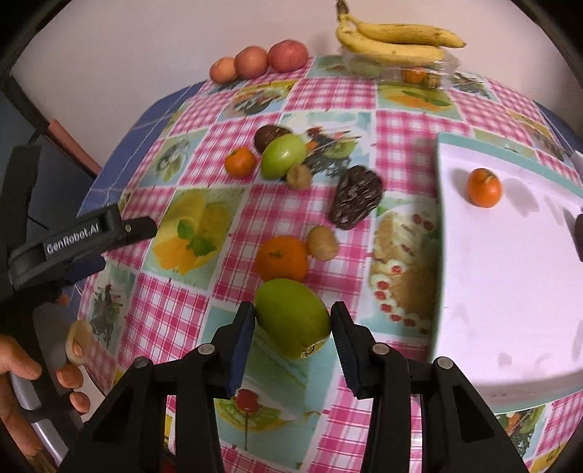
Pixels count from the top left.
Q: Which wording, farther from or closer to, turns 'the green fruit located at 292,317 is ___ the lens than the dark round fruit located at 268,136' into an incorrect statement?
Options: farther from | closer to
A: farther from
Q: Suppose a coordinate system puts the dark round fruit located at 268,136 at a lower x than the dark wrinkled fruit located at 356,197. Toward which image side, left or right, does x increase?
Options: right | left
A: right
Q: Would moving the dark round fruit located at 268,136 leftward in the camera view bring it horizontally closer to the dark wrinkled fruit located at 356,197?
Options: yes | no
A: no
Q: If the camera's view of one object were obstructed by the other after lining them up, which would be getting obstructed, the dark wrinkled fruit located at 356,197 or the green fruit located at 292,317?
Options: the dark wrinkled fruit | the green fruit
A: the dark wrinkled fruit
